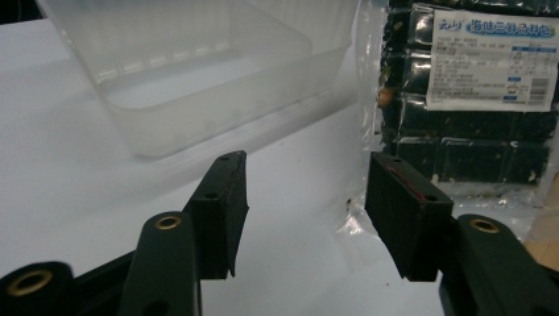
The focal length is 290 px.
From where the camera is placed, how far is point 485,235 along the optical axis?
0.208 ft

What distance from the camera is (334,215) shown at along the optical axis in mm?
200

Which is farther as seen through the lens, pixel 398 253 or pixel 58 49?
pixel 58 49

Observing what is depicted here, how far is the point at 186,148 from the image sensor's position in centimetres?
22.3

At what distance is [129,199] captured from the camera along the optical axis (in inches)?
7.45

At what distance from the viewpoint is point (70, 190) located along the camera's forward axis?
0.619 feet

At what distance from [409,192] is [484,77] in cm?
15.5

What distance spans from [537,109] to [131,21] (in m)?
0.33

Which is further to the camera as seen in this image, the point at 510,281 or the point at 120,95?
the point at 120,95

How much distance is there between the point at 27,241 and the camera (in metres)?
0.16

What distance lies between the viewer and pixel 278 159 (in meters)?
0.23

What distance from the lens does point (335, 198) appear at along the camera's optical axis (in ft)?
0.69

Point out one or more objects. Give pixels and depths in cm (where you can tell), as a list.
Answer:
- empty clear plastic container (198,73)
- white label (462,92): 18.4 cm

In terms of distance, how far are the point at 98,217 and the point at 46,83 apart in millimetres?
167

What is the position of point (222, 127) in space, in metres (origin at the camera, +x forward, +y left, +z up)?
(0.232, 0.047, 0.025)

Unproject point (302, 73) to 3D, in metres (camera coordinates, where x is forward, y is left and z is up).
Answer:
(0.253, -0.020, 0.075)

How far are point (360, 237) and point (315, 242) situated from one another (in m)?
0.03

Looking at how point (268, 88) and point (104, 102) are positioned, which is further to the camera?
point (268, 88)
